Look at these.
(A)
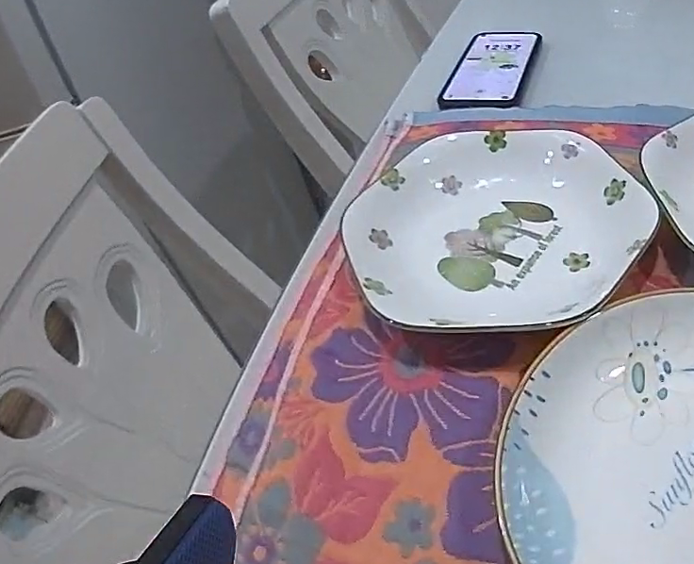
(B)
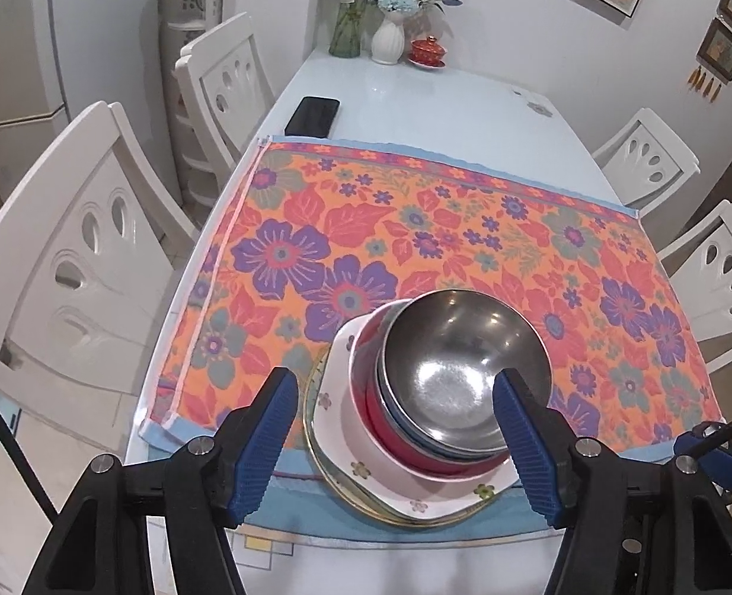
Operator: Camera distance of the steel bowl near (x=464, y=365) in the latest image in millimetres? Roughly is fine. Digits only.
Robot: 250
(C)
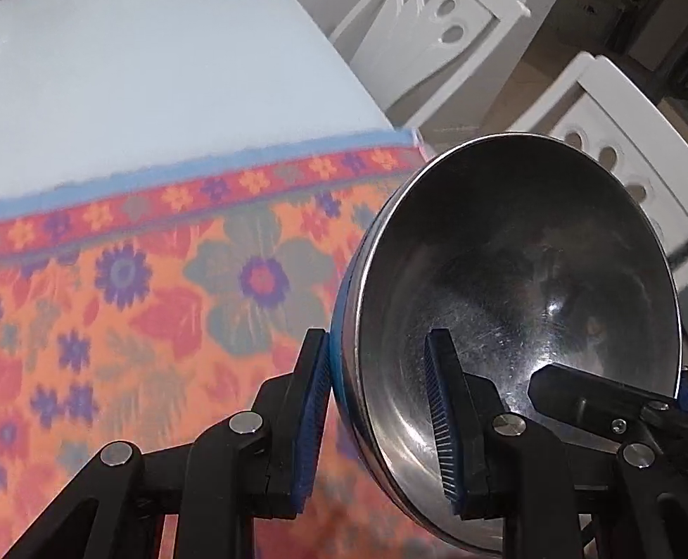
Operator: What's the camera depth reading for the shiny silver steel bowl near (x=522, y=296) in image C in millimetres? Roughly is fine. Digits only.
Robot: 159
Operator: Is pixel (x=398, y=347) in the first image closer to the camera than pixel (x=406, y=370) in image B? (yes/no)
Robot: no
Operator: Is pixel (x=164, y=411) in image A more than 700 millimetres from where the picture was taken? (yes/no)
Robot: no
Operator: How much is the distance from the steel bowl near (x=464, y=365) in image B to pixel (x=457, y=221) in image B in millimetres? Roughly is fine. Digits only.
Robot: 299
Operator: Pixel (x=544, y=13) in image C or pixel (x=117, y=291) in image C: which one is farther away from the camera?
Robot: pixel (x=544, y=13) in image C
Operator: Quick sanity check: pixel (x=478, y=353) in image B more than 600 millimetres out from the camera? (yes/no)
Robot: no
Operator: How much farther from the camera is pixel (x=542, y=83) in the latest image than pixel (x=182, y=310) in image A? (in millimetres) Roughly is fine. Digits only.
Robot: 1992
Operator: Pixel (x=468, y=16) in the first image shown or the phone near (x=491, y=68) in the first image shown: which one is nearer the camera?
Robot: phone near (x=491, y=68) in the first image shown
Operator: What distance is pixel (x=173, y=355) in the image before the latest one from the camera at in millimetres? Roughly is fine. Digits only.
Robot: 323
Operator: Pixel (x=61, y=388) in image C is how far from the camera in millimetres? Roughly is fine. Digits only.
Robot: 256
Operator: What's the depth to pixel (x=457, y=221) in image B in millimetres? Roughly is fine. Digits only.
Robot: 498
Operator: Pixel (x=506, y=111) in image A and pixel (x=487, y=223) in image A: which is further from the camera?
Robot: pixel (x=506, y=111) in image A
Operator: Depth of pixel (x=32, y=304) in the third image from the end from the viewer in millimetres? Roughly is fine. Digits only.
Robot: 349
